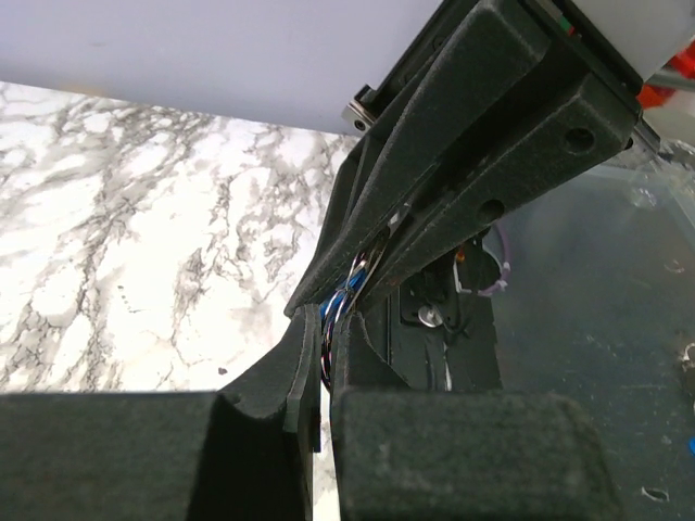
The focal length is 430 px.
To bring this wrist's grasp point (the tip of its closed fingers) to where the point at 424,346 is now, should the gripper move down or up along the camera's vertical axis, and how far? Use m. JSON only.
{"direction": "down", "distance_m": 0.072}

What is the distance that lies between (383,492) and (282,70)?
73.3cm

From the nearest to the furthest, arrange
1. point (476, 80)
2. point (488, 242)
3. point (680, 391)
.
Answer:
point (476, 80) < point (680, 391) < point (488, 242)

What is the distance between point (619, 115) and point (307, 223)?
47.9cm

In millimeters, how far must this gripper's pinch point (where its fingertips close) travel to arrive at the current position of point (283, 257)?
390

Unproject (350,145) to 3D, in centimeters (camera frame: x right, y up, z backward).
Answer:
(-0.2, 19.9, -70.6)

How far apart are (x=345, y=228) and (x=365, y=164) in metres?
0.034

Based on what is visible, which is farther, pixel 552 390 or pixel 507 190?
pixel 552 390

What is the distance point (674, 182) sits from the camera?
2.530 ft

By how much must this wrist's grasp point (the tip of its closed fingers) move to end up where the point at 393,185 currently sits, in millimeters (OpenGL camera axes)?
(21, 45, 10)

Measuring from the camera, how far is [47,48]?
67.3 cm

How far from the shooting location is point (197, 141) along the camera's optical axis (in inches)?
25.84

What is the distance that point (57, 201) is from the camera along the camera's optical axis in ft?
1.762

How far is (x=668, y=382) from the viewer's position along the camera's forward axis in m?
0.488

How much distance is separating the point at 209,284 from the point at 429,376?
26.6 centimetres

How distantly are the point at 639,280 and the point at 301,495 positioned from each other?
66.5 centimetres

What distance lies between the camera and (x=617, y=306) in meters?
0.554

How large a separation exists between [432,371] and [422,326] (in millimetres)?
56

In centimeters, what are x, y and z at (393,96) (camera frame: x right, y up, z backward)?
(1.7, 7.0, -17.4)

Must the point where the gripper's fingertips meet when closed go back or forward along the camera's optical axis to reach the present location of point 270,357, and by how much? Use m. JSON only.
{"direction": "back", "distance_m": 0.051}

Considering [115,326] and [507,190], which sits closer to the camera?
[507,190]

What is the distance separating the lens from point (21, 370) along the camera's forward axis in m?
0.395

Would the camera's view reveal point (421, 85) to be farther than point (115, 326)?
No

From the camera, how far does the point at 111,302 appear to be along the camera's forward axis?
0.456 metres

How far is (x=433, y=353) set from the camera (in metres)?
0.470

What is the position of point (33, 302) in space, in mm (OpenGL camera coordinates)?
(-334, -38, -441)

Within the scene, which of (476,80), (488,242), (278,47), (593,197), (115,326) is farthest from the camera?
(593,197)
